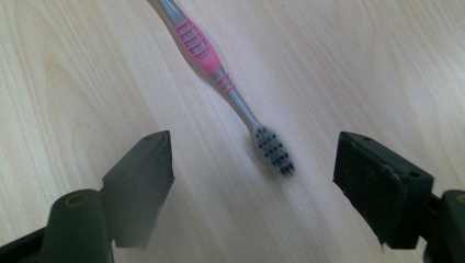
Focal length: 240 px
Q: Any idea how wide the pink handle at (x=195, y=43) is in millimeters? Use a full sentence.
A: The breadth of the pink handle at (x=195, y=43) is about 13 mm.
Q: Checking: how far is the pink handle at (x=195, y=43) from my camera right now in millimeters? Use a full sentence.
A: The pink handle at (x=195, y=43) sits 138 mm from the camera.
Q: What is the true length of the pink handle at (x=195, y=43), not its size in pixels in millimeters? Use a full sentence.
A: Taking its longest dimension, the pink handle at (x=195, y=43) measures about 36 mm.
